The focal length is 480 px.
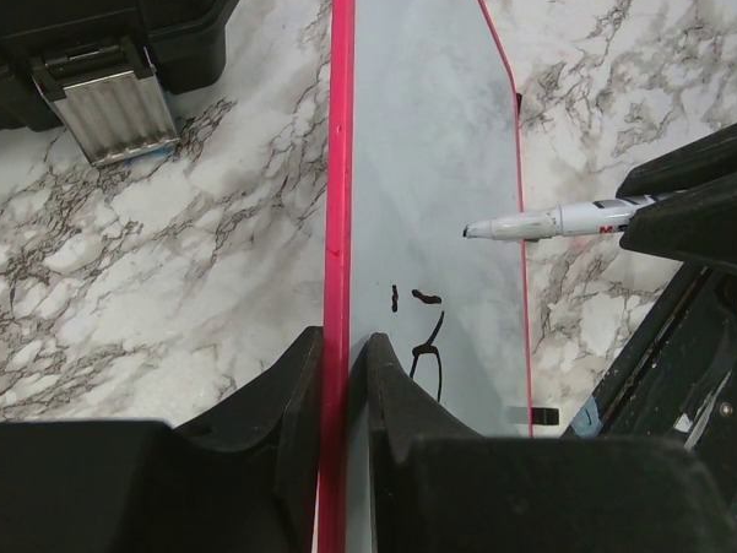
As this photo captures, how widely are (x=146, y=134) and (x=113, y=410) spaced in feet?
0.641

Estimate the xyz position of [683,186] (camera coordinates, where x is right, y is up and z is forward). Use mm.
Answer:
(91, 26, 139)

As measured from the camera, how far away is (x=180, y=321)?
0.341 meters

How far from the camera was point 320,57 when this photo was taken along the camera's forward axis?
0.404 metres

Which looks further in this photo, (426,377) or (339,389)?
(426,377)

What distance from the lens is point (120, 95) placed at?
0.301 metres

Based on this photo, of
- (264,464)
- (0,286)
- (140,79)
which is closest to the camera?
(264,464)

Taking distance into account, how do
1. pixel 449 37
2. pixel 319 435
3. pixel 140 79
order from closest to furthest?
pixel 319 435, pixel 449 37, pixel 140 79

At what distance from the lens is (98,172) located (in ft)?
1.145

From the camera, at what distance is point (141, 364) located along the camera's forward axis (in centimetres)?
33.0

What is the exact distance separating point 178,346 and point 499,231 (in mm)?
264

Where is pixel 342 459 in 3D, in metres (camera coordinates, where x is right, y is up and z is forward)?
(-0.006, -0.046, 0.119)

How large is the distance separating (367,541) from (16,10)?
28.2 cm

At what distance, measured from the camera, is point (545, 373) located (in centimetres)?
39.4

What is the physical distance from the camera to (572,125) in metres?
0.446

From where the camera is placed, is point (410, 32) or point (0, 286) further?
point (0, 286)

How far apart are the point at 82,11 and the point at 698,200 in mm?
285

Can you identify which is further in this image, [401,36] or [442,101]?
[442,101]

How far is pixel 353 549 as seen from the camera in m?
0.118

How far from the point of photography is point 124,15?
254 millimetres

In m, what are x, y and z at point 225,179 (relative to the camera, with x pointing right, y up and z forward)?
(-0.110, 0.074, 0.367)

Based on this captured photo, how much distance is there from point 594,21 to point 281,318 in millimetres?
420

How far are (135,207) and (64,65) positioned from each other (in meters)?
0.110
